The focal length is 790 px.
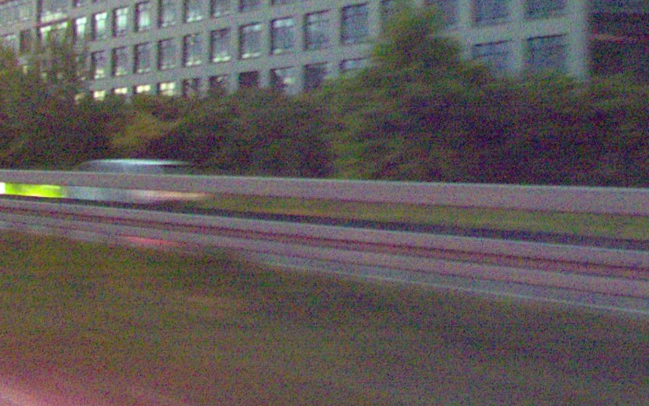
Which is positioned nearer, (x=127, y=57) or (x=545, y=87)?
(x=545, y=87)

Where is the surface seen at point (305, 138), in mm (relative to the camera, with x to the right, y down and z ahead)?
(-912, -3171, 39267)

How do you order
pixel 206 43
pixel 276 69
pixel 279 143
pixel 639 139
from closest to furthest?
pixel 639 139 < pixel 279 143 < pixel 276 69 < pixel 206 43

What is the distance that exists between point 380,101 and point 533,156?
6.44m

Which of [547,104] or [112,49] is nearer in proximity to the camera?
[547,104]

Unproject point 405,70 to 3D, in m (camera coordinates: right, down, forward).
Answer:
(3.30, -5.25, 31.54)

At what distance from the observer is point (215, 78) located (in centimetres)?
5932

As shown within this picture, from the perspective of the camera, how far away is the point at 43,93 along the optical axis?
170ft

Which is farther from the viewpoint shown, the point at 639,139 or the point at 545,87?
the point at 545,87

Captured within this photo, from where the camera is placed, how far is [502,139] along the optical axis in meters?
32.2

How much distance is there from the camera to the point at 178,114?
49.9m

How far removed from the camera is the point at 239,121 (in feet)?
128

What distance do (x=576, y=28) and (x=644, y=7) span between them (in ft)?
12.4

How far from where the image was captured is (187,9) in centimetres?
6396

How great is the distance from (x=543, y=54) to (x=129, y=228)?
35.4 metres

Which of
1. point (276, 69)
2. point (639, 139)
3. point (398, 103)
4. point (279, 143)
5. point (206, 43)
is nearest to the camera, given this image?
point (639, 139)

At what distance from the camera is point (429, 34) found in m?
31.7

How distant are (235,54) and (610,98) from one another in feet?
110

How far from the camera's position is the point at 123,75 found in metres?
68.1

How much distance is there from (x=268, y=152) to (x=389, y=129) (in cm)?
1168

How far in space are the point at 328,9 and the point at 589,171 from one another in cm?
2607

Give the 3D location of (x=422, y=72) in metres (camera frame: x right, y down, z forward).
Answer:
(3.88, -4.99, 30.43)

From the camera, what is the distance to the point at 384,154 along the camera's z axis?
34.2m
